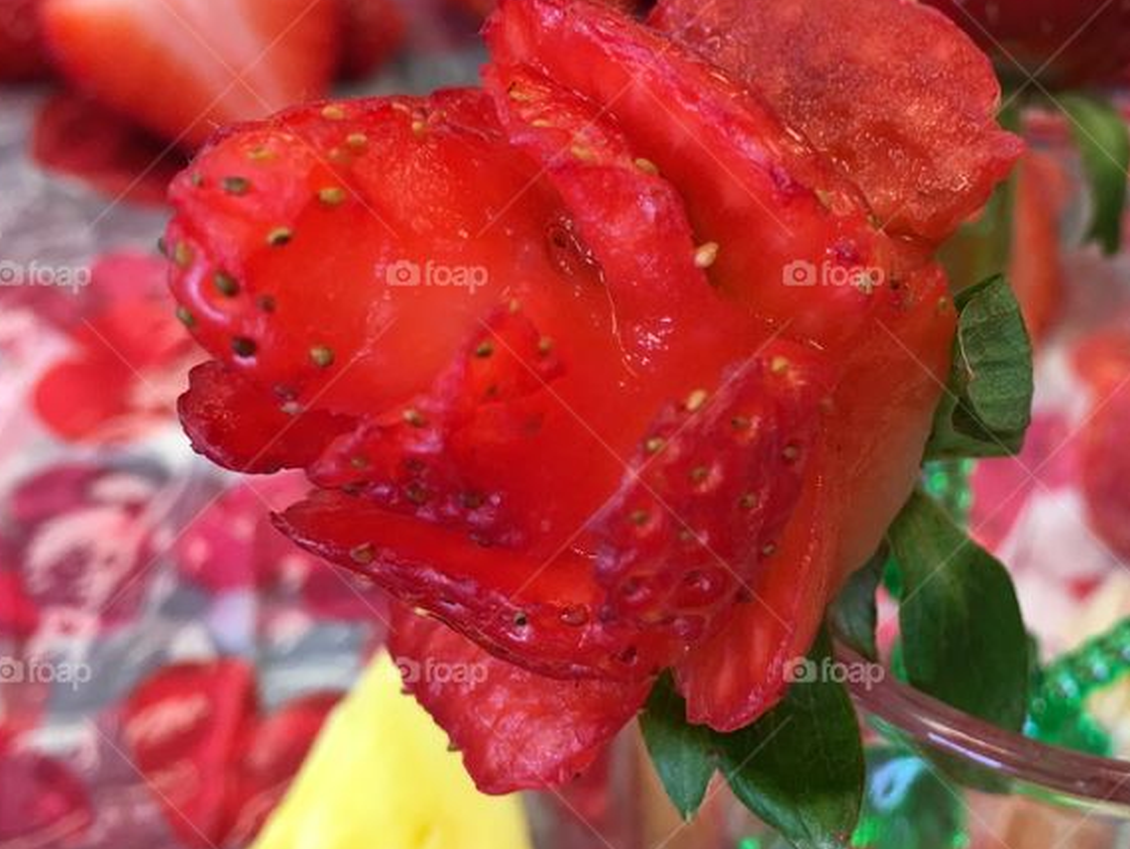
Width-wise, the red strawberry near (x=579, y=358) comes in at 43 mm.
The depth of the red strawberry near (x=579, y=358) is 151 mm.
